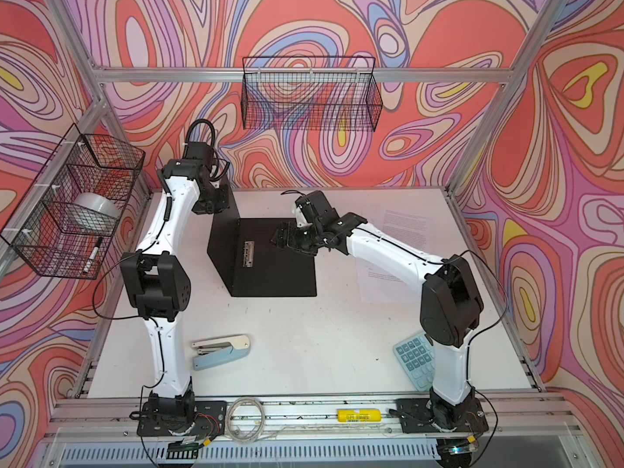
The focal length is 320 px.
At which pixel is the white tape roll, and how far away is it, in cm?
(100, 213), 71.3 cm
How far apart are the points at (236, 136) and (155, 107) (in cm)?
27.0
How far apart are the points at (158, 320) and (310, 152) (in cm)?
79.7
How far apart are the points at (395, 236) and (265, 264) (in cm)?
45.9
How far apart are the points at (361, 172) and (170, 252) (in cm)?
87.6
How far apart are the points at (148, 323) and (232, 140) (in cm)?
71.0
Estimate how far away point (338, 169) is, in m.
1.22
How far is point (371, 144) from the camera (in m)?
1.15
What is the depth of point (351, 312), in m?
0.92
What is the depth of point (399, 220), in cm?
114.9
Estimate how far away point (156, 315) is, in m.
0.58
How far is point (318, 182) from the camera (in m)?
1.27
